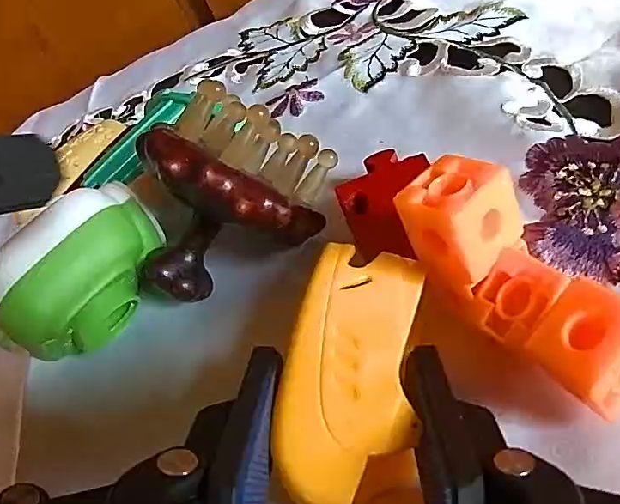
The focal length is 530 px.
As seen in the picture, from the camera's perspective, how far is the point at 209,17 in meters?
0.43

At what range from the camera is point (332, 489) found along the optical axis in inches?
3.70

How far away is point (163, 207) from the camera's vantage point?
0.17 metres

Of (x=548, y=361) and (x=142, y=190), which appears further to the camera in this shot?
(x=142, y=190)

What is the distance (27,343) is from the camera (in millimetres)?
151

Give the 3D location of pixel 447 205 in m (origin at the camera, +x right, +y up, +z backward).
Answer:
(0.029, 0.010, -0.109)

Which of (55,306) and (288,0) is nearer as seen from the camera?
(55,306)

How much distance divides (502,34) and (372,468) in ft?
0.67

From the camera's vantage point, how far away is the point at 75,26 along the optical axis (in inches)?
15.89

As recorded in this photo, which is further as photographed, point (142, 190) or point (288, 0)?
point (288, 0)

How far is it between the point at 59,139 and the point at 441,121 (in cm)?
26.1

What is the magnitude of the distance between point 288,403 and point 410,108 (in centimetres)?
14.3

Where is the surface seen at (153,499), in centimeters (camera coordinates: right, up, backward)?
(-2.4, -3.8, -7.2)

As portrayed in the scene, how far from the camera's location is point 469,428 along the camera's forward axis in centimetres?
9.0

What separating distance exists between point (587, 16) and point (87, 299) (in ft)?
0.80

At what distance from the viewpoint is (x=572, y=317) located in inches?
3.75

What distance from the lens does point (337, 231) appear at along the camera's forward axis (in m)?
0.18
